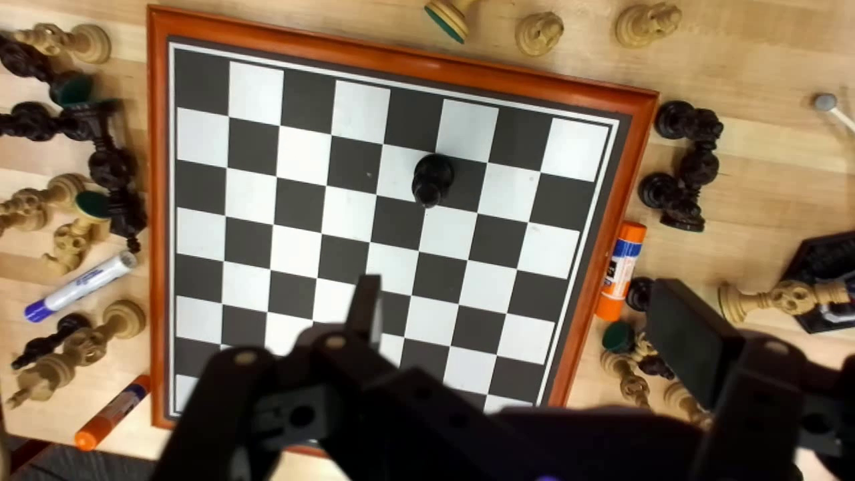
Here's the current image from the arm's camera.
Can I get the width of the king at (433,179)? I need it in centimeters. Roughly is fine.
about 3cm
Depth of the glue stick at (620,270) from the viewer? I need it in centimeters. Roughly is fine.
about 38cm
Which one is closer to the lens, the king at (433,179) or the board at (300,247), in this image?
the king
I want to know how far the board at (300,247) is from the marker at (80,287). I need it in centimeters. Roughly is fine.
about 21cm
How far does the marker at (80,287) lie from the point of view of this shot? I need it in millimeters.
about 431mm
